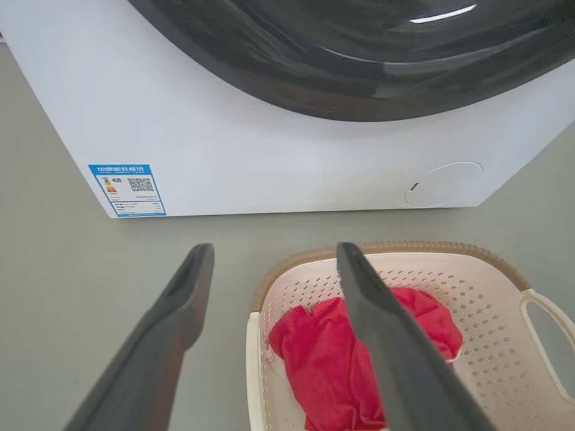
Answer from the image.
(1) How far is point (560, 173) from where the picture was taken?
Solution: The camera is 68.1 centimetres from point (560, 173).
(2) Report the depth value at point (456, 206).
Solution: Roughly 53.0 centimetres from the viewpoint.
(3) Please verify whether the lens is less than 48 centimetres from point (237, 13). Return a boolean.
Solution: True
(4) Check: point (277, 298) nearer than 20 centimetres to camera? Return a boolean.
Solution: False
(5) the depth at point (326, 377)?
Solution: Roughly 35.1 centimetres from the viewpoint.
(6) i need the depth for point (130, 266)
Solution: The depth is 43.9 centimetres.
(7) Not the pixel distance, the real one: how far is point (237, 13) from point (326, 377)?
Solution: Somewhere around 36.9 centimetres.
